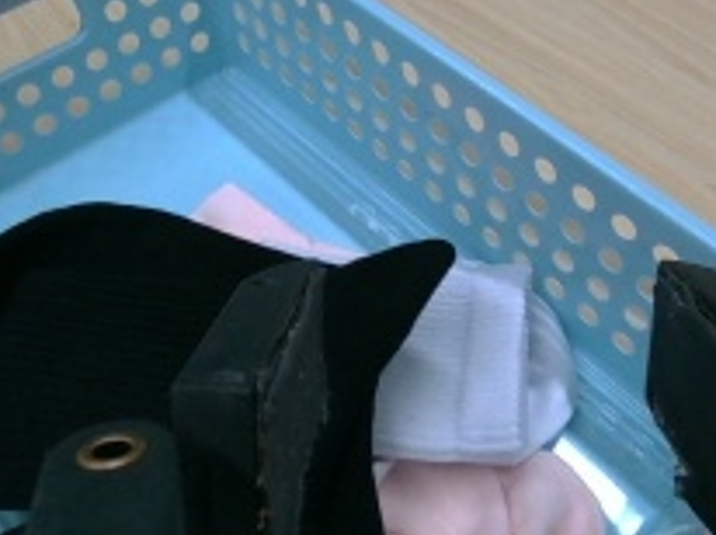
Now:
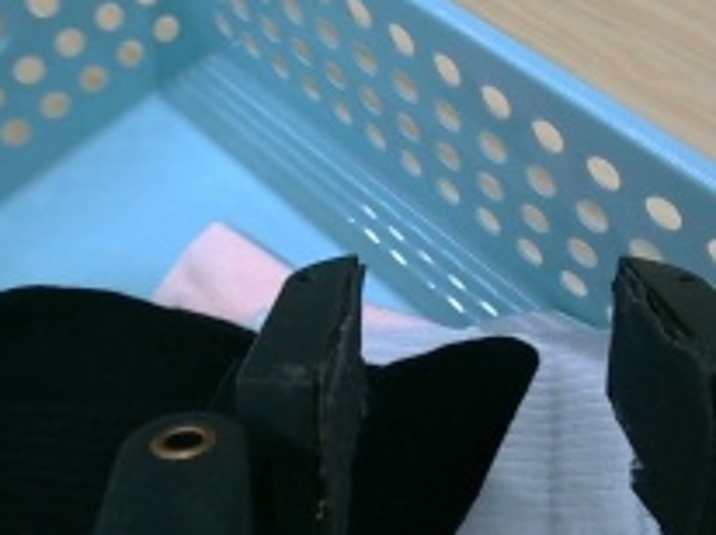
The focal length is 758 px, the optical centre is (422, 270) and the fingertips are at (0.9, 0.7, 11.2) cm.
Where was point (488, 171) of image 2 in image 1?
[465, 174]
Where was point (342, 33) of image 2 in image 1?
[338, 48]
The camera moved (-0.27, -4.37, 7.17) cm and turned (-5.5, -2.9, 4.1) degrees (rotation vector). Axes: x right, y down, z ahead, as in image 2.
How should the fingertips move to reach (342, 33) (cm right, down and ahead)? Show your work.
Match in image 1: (338, 48)
Lens distortion: small
Corrected for the turn = (338, 48) rotated by (5.5, 2.9, -4.1) degrees = (356, -27)
Shift in y = -27 - 33 = -60 px
Pixels from centre = -27 - 270 = -297 px
Depth = (focal length × move down - pixels from centre × move ahead) / shift = (758 × (-4.37) - (-297) × 7.17) / (-60) = (-3312.46 - (-2129.49)) / (-60) = -1182.97 / (-60) = 19.7 cm
Right of the camera = (x - centre x) × depth / focal length = (342 - 422) × 19.7 / 758 = -2.1 cm
Down from the camera = (y - centre y) × depth / focal length = (33 - 270) × 19.7 / 758 = -6.2 cm
From the fingertips = (right, down, depth) - fingertips = (-2.1, -6.2, 19.7) - (0.9, 0.7, 11.2) = (-3.0, -6.9, 8.5) cm
Between the fingers? no
